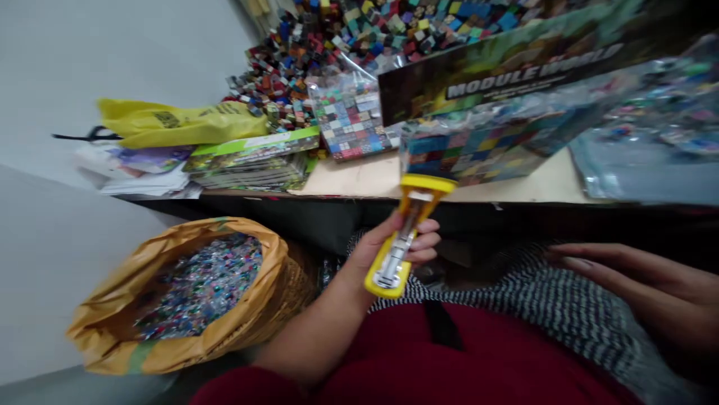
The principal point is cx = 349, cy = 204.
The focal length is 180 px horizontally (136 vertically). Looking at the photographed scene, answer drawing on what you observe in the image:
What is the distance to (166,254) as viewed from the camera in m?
0.471

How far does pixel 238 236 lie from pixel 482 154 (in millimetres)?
733

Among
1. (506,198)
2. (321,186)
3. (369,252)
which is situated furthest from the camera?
(321,186)

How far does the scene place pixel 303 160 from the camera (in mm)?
417

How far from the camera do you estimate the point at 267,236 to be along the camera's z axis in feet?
1.537

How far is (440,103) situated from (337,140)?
226mm

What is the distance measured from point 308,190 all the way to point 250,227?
9.01 inches

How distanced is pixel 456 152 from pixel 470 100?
0.221 ft

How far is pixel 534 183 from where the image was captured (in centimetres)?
27.7

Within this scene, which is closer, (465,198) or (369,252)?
(369,252)

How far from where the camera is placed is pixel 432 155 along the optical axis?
0.215m

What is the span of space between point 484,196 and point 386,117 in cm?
23.3

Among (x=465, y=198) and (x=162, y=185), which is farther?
(x=162, y=185)

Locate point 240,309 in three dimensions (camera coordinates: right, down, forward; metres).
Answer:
(-0.224, 0.285, 0.366)

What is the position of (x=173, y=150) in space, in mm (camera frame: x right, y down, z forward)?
(-452, -185, 457)

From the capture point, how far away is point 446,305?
0.258m

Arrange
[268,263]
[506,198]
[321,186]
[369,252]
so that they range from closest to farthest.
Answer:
[369,252] < [506,198] < [321,186] < [268,263]

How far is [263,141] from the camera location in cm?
40.6

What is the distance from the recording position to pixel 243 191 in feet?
1.375

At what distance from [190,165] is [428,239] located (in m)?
0.531

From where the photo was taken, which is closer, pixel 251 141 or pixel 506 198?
pixel 506 198

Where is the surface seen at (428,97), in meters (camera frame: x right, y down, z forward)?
(0.074, -0.131, 0.164)

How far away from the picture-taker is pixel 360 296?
20.8cm
